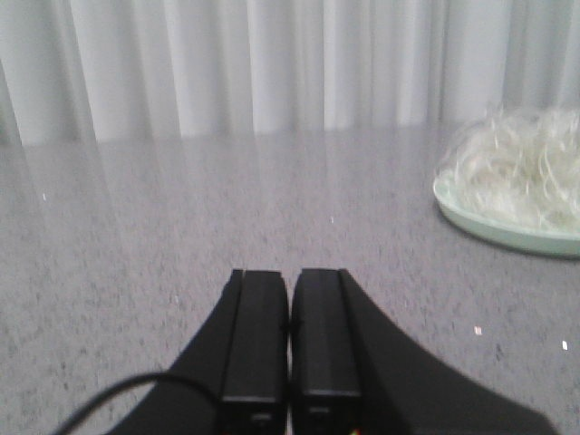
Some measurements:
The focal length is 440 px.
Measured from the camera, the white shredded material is 0.361 m away.
